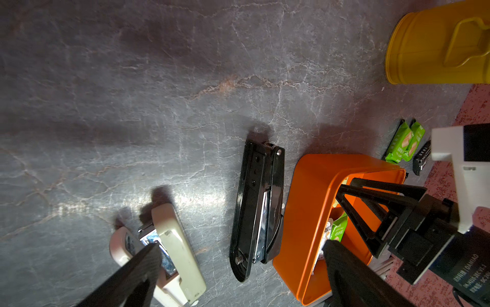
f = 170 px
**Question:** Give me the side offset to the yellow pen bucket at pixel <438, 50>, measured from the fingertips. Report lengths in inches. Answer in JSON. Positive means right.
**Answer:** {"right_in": 9.3}

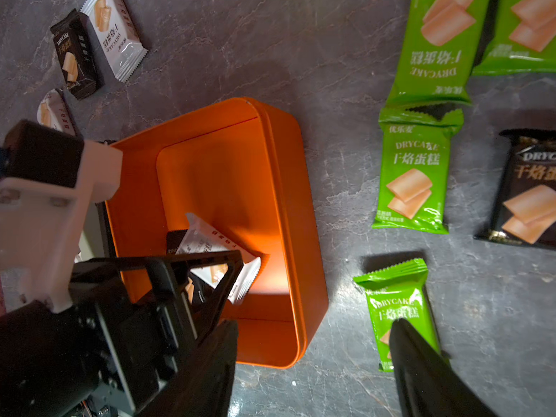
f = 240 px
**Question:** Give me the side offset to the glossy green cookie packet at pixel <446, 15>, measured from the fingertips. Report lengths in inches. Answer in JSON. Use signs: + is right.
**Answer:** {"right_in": 3.3}

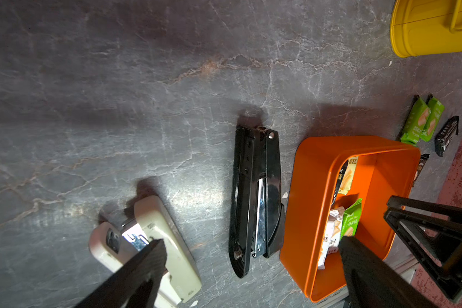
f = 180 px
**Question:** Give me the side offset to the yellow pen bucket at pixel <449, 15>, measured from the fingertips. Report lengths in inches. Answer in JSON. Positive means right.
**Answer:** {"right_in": 8.4}

